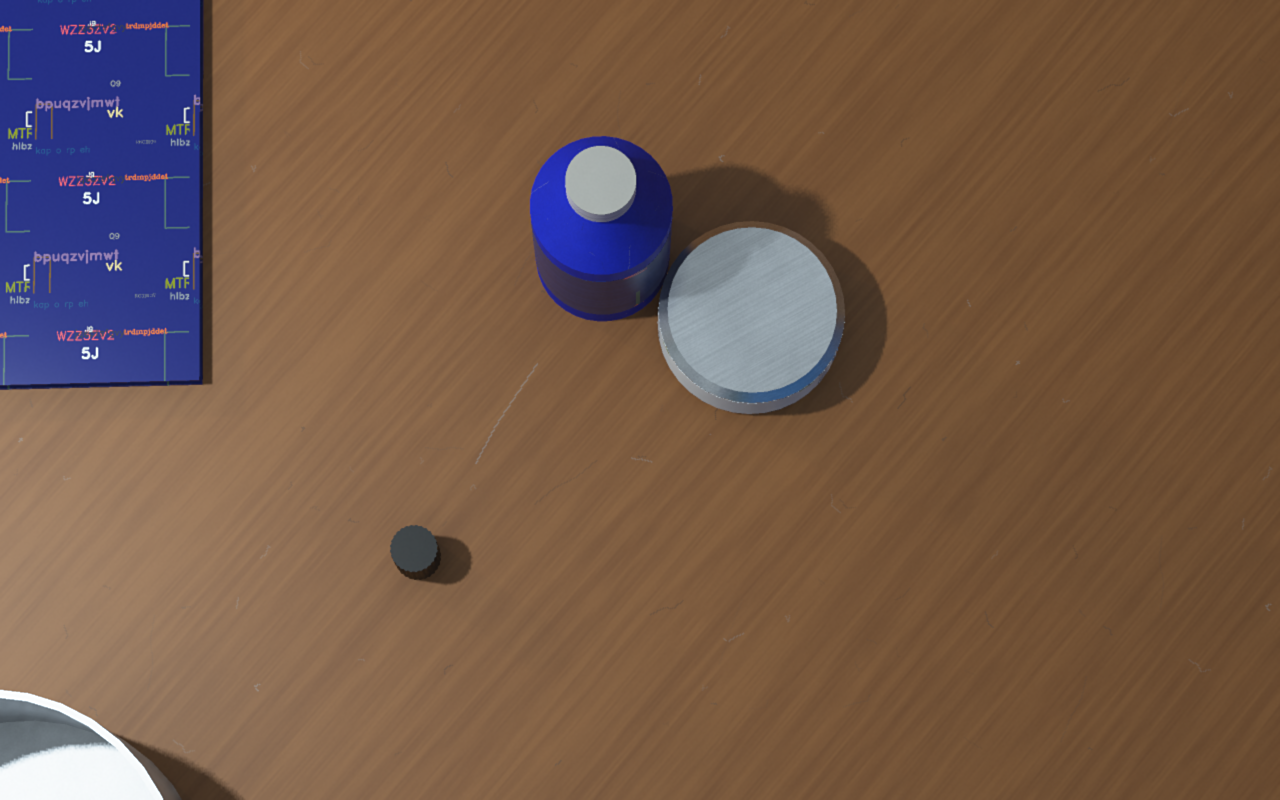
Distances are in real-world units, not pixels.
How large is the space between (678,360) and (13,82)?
341 millimetres

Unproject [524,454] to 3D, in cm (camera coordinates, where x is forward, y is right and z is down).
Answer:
(134.4, -5.3, 2.5)

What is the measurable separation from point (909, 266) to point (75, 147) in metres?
0.394

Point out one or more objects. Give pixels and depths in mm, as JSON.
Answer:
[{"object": "cap", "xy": [415, 552], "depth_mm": 1306}]

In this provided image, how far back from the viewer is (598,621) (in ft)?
4.360

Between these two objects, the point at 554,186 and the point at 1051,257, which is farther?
the point at 1051,257

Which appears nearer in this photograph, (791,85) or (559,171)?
(559,171)

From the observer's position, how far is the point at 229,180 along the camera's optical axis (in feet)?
4.487

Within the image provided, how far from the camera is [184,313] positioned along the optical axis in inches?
52.89

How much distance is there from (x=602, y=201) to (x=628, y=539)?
0.603 ft

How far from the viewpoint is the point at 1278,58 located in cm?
138.3

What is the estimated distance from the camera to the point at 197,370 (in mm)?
1338

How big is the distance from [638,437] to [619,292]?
0.079 m

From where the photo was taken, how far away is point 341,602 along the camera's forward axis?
1330mm

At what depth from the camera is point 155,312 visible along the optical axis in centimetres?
134.3

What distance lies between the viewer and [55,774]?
1.310 metres

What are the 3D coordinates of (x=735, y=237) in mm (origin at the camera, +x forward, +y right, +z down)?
(1328, 44, -74)
